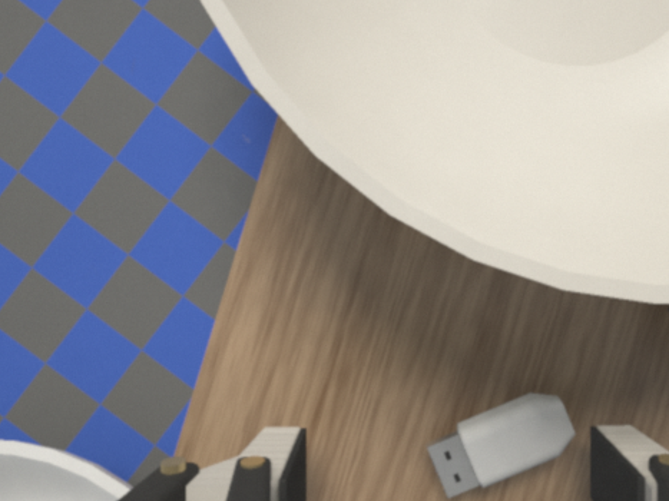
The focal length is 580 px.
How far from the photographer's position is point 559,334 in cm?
15.1

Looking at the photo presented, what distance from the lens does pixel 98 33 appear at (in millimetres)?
159

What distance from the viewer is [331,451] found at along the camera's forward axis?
0.16 m

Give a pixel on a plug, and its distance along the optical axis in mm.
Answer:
(502, 443), 144 mm

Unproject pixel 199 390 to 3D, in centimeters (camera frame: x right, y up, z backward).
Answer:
(-3.5, -3.7, -16.1)

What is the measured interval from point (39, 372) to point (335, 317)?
80mm

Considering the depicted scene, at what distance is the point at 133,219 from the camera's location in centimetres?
16.1

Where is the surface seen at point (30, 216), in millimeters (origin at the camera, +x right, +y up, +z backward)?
(-80, 9, -164)

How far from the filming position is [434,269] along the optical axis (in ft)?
0.50

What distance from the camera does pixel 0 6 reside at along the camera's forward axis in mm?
161

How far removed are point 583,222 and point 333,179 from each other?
6.6cm

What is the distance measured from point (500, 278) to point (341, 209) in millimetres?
46

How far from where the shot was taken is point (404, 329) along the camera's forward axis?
155mm

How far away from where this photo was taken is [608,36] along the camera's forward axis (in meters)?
0.14

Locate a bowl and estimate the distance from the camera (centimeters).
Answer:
(580, 39), 14.1 centimeters
